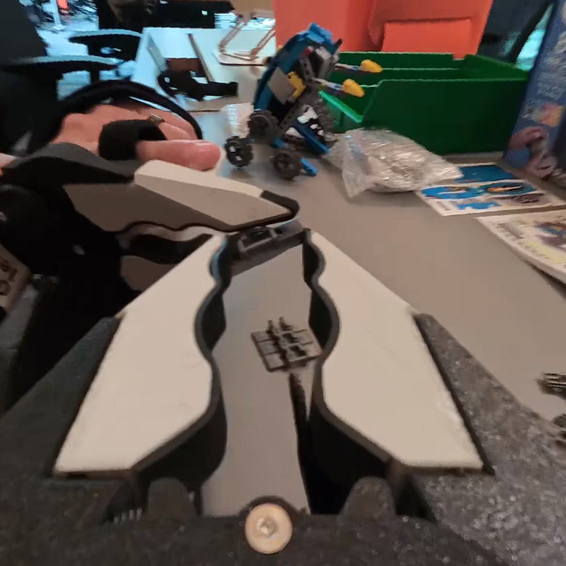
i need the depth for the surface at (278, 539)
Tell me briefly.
Depth: 5.2 cm.
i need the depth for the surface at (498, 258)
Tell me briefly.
Depth: 37.7 cm.
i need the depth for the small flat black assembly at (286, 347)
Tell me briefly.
Depth: 26.3 cm.
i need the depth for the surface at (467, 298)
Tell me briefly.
Depth: 32.6 cm.
